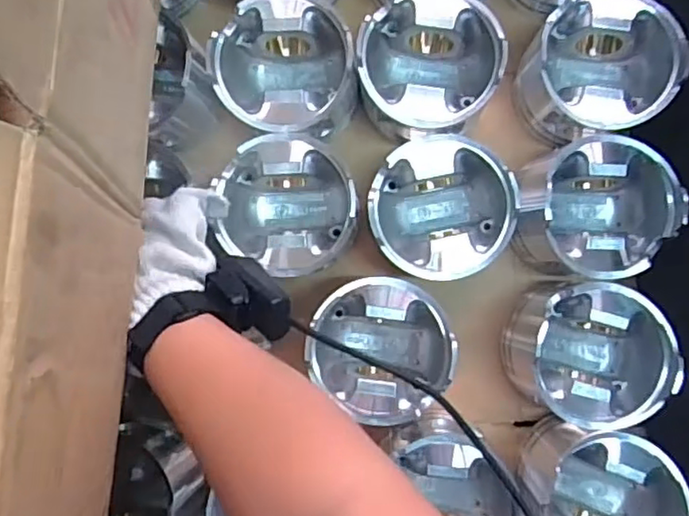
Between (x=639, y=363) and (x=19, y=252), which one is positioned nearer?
(x=19, y=252)

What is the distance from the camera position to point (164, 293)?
1.364 feet

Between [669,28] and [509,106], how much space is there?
0.142m

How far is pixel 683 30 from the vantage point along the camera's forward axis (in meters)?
0.471

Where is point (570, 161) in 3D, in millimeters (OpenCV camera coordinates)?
(178, -76, 489)

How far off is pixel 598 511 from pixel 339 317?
10.68 inches

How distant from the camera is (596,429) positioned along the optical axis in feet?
1.583

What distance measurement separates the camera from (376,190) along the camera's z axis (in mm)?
491

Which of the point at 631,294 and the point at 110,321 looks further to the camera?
the point at 631,294

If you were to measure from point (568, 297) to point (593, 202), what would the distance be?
0.101 m

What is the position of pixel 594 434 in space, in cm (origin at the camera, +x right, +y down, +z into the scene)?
(19.3, 13.6, 48.5)

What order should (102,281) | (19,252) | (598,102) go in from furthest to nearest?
(598,102), (102,281), (19,252)

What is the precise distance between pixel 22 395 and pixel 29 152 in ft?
0.268

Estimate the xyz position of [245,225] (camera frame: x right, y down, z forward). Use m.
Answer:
(-0.082, -0.027, 0.528)

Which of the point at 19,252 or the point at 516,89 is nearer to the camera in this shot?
the point at 19,252

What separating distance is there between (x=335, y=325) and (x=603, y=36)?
329mm

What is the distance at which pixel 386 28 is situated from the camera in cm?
51.2

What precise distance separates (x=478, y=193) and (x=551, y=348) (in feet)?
0.483

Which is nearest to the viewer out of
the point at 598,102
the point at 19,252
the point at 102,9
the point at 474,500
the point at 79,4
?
the point at 19,252

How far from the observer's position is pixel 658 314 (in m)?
0.482

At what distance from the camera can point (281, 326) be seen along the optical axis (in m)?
0.423

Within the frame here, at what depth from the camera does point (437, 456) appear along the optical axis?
0.529 meters

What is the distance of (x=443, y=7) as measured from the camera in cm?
48.7
